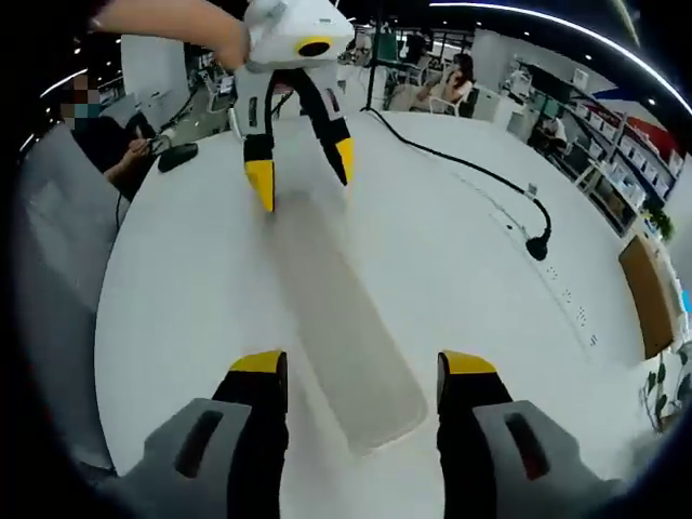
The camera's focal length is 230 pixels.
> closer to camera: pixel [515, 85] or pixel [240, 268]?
Pixel [240, 268] is closest.
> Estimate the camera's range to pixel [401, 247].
Roughly 24.3 cm from the viewpoint.
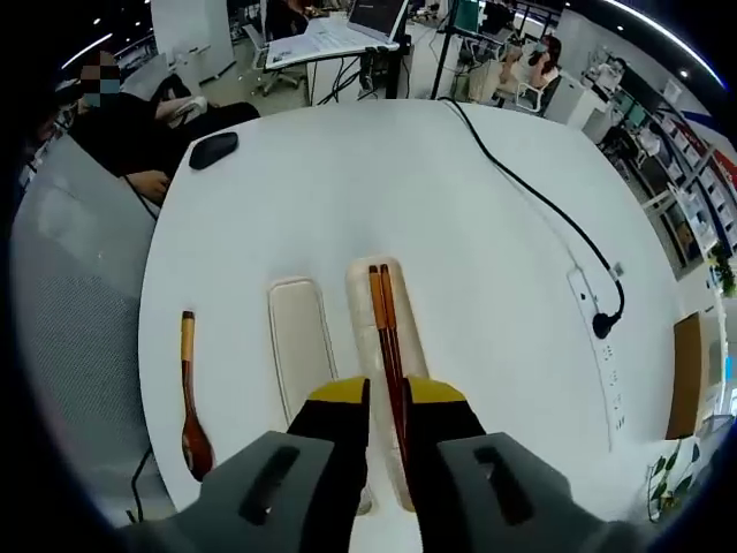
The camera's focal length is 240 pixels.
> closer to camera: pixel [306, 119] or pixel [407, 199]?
Pixel [407, 199] is closest.
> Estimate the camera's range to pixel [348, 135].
Roughly 35.0 cm from the viewpoint.
